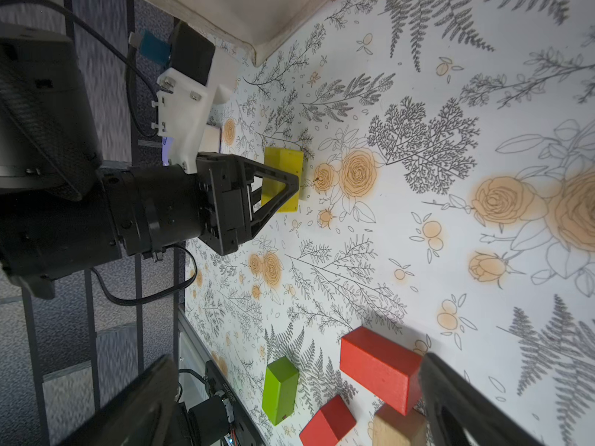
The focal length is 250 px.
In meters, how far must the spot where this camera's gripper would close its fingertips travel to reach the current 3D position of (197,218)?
0.129

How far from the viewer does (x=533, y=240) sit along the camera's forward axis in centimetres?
14.3

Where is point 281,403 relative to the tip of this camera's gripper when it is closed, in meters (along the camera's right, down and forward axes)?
(-0.019, 0.150, 0.203)

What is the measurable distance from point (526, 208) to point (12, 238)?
281 millimetres

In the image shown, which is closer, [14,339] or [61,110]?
[61,110]

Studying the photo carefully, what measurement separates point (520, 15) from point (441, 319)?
179 millimetres

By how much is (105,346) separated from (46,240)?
59.4 centimetres

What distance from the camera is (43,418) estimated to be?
522 millimetres

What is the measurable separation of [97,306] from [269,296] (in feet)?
1.512

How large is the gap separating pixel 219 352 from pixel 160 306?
0.256 m

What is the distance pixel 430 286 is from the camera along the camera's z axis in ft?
0.609

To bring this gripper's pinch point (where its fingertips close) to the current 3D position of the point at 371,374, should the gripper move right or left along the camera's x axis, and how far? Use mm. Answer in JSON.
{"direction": "right", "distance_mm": 58}

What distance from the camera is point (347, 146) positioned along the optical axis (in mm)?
232

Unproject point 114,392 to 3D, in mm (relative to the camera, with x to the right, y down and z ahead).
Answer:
(-452, 390, 605)

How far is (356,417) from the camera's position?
244 millimetres

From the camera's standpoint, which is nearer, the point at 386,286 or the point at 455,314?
the point at 455,314

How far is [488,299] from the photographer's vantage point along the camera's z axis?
0.522 feet

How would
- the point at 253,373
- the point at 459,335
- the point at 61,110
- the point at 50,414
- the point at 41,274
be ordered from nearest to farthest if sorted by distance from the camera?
the point at 61,110 < the point at 41,274 < the point at 459,335 < the point at 253,373 < the point at 50,414

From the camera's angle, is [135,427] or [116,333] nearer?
[135,427]

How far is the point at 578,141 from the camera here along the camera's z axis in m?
0.128

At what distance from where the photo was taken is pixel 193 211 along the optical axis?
0.182m

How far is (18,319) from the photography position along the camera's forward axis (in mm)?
464

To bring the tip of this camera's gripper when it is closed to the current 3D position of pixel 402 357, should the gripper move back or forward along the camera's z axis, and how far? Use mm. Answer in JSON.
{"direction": "forward", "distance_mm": 96}

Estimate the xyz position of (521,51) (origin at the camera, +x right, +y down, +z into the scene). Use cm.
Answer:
(12.6, -9.0, 14.2)

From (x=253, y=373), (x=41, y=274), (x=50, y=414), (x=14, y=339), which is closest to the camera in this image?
(x=41, y=274)

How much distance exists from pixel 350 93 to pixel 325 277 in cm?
16.6

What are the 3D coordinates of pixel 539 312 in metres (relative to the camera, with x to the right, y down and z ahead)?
(0.136, 0.047, 0.142)
